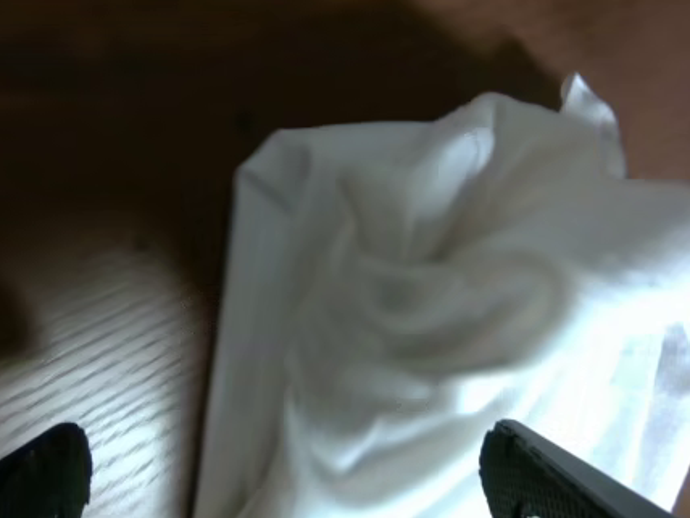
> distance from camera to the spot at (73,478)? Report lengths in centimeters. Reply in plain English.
The distance from the camera to the spot at (73,478) is 8.4 centimetres.
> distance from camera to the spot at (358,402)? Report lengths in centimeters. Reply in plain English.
The distance from the camera to the spot at (358,402) is 13.3 centimetres.
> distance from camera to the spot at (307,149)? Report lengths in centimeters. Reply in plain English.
The distance from the camera to the spot at (307,149) is 13.1 centimetres.
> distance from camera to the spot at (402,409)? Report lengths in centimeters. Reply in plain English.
The distance from the camera to the spot at (402,409) is 13.4 centimetres.
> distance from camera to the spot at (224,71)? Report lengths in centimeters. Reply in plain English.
The distance from the camera to the spot at (224,71) is 11.7 centimetres.
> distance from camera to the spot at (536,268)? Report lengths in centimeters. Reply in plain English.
The distance from the camera to the spot at (536,268) is 13.7 centimetres.
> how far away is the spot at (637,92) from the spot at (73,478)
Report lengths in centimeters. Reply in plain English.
The distance from the spot at (73,478) to the spot at (637,92) is 22.6 centimetres.
